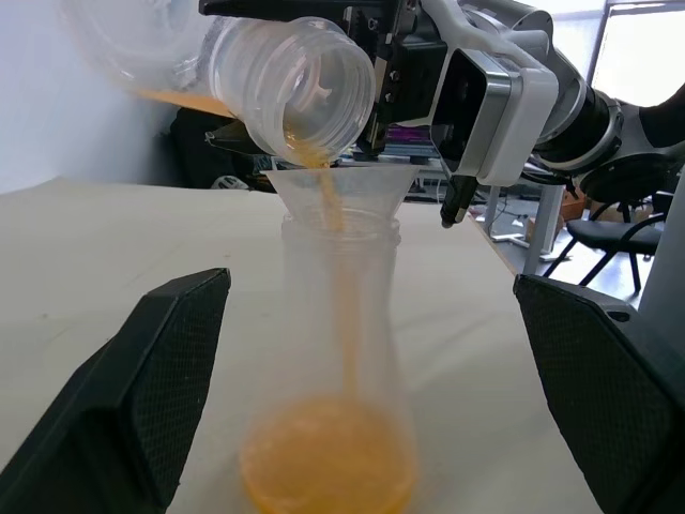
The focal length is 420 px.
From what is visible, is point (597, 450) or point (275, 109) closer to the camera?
point (597, 450)

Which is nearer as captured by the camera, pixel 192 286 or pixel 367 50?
pixel 192 286

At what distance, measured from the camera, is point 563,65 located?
0.254 meters

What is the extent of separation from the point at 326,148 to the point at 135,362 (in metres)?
0.119

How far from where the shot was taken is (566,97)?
26.6cm

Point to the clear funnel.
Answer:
[339, 184]

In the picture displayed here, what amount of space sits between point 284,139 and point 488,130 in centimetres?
7.2

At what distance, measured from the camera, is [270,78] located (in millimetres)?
141

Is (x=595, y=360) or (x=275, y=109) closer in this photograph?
(x=595, y=360)

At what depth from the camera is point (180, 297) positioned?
0.251 feet

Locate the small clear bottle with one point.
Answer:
[337,342]

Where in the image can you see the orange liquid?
[337, 269]

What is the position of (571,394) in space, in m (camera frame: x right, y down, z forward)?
(0.043, 0.025, 0.078)

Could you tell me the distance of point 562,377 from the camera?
3.20 inches

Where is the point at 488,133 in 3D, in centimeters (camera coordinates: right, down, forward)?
(5.2, -4.4, 14.9)

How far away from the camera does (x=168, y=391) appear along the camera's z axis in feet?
0.223

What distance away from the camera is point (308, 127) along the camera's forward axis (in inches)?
6.15

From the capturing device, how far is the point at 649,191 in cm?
32.8

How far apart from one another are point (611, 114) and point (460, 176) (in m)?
0.210

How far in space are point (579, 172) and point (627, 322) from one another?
11.79 inches
